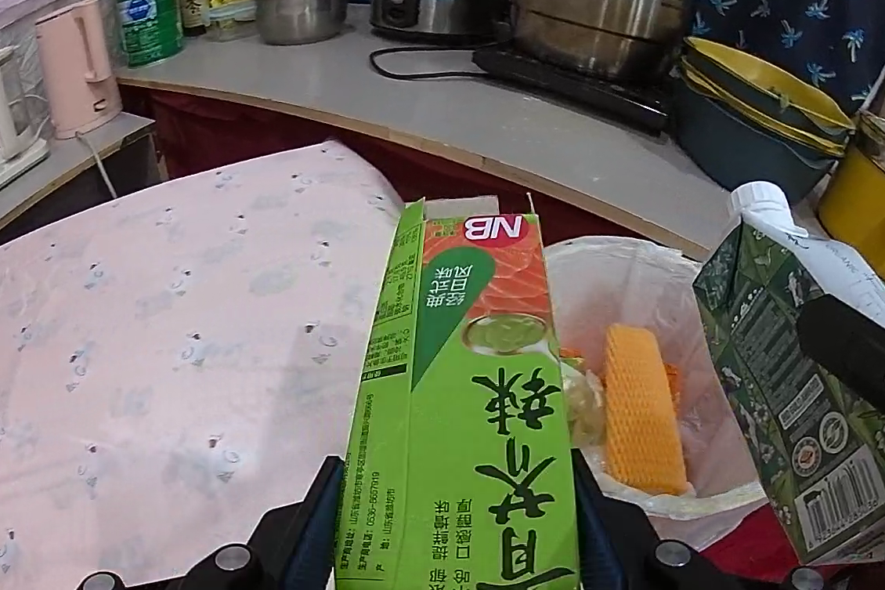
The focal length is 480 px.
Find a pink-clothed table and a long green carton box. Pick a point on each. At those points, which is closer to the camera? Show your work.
Pink-clothed table: at (96, 378), depth ≈ 27.8 cm
Long green carton box: at (464, 456), depth ≈ 10.6 cm
Comparison: 10.6 < 27.8
Answer: long green carton box
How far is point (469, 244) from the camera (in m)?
0.150
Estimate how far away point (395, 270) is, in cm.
15.2
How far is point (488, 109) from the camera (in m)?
0.535
